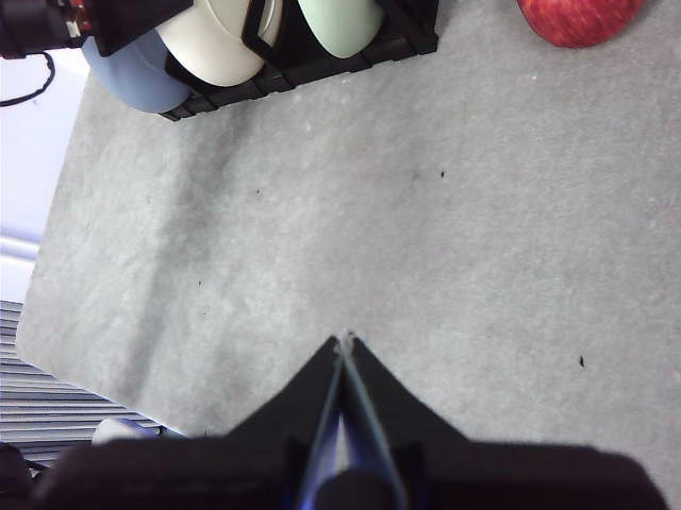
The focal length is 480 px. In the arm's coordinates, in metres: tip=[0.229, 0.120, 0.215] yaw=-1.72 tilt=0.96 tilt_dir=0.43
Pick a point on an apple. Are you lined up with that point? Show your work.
Apple: at (570, 23)
Where the gripper would land, going straight down: (558, 404)
Gap right in the picture ≈ 0.055 m
Gap up in the picture ≈ 0.214 m
Picture right, in the arm's axes = (cos(yaw), sin(yaw)) = (cos(-1.72), sin(-1.72)) = (-0.149, -0.989)
Picture up, in the arm's axes = (-sin(yaw), cos(yaw)) = (0.989, -0.149)
Move = gap right × picture right + gap up × picture up = 0.055 × (-0.149, -0.989) + 0.214 × (0.989, -0.149) = (0.203, -0.086) m
New position = tip + move = (0.229, 0.120) + (0.203, -0.086) = (0.432, 0.034) m
Length of the move = √(0.203² + (-0.086)²) = 0.220 m
Lined up (within 0.02 m)? 0.220 ≥ 0.02, so no
